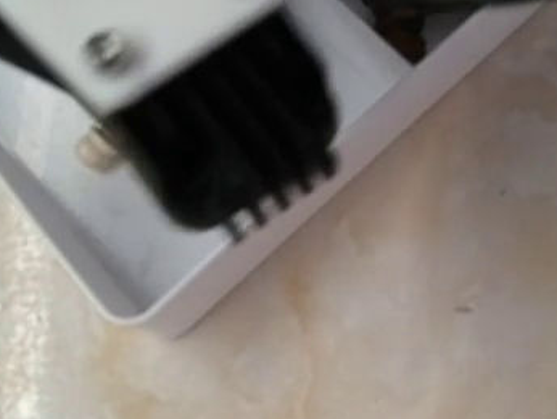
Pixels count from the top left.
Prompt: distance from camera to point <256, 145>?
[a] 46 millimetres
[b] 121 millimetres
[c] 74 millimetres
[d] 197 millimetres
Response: b

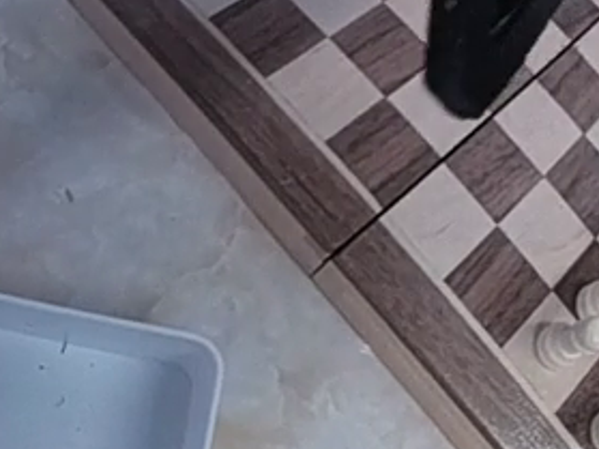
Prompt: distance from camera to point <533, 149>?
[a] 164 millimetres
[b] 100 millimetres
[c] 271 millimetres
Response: c

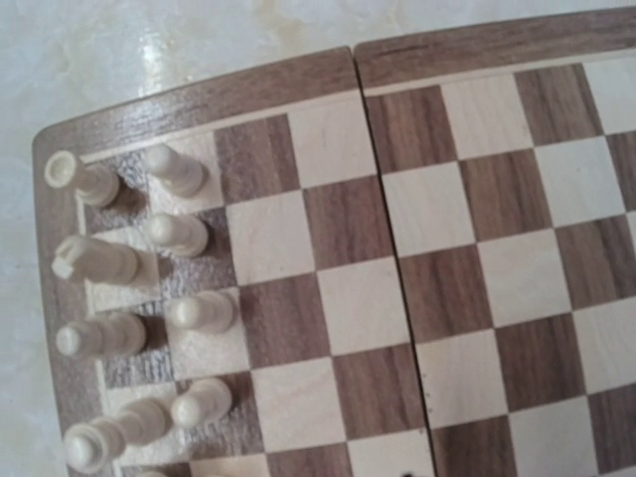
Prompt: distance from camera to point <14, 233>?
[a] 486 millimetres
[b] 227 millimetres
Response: b

